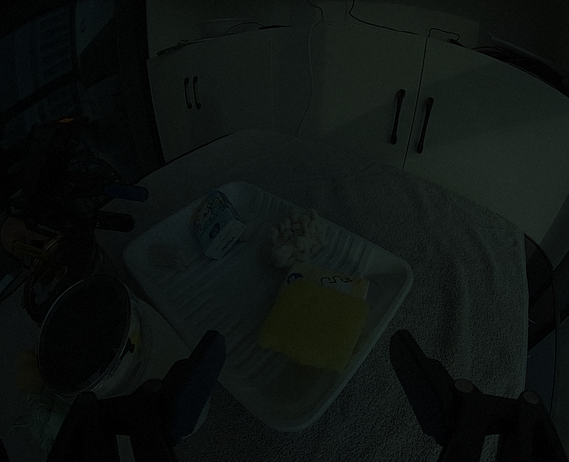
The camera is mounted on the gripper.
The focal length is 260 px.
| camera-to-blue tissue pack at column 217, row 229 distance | 27.3 centimetres |
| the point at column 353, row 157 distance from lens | 49.7 centimetres |
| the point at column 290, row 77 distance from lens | 58.6 centimetres |
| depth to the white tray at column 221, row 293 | 25.2 centimetres |
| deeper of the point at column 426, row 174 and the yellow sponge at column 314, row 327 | The point at column 426, row 174 |
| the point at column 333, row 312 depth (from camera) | 17.2 centimetres |
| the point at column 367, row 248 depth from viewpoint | 26.0 centimetres |
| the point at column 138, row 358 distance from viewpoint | 9.8 centimetres |
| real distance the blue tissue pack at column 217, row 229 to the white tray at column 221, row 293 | 6.8 centimetres |
